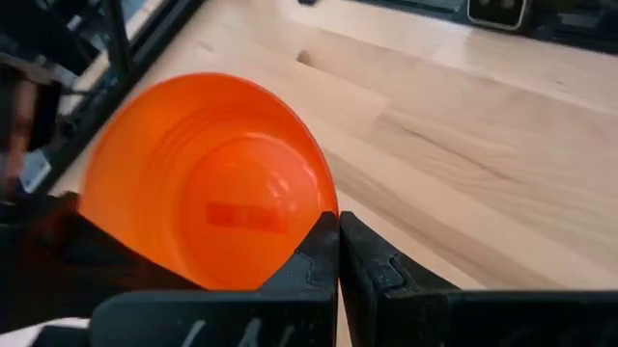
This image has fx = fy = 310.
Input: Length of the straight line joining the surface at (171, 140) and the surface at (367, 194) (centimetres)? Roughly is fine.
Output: 16 cm
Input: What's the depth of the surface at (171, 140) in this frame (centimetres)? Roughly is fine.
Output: 14 cm
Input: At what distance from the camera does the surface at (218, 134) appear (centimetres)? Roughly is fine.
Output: 14 cm
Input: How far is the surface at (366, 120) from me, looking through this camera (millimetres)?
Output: 279 mm
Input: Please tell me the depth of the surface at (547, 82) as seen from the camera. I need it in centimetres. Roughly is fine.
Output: 22 cm
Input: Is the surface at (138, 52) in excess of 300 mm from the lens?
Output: yes
